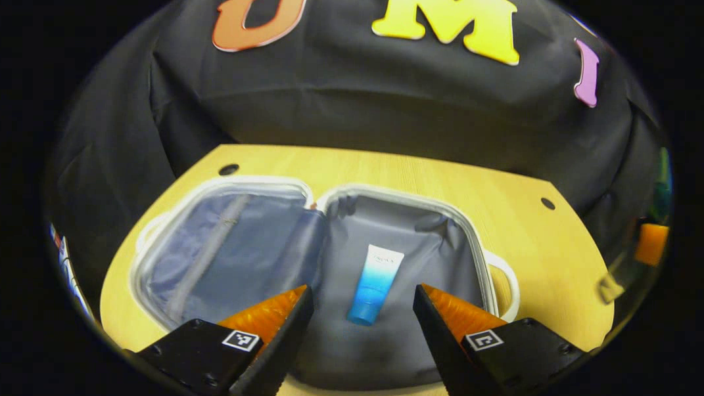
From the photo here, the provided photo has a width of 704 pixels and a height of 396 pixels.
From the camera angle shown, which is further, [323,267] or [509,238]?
[509,238]

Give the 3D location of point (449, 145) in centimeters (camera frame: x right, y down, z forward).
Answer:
(24.1, -15.1, 46.7)

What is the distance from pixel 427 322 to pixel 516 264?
28.4 centimetres

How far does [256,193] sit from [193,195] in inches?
4.18

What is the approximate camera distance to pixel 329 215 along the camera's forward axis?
278mm

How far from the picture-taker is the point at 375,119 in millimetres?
448

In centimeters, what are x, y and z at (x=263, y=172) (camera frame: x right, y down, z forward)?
(-19.5, -6.4, 42.8)

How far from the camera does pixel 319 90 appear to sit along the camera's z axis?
41.0 cm

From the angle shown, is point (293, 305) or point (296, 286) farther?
point (296, 286)

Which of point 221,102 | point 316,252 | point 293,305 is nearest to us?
point 293,305

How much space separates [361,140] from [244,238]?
1.220 ft

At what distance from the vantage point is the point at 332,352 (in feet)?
0.519

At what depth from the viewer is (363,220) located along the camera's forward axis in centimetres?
31.4

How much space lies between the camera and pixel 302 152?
50.3 cm

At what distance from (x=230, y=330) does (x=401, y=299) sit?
20.4 cm

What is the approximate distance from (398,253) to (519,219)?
1.002 ft

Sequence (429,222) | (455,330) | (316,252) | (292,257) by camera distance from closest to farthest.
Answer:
(455,330)
(292,257)
(316,252)
(429,222)

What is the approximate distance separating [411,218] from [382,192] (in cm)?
6.3

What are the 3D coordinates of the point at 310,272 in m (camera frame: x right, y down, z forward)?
(-0.044, 0.087, 0.199)

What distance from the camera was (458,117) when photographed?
1.336ft

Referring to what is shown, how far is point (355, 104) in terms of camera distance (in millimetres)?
428

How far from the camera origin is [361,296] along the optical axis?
20.5cm

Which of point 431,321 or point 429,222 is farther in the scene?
point 429,222
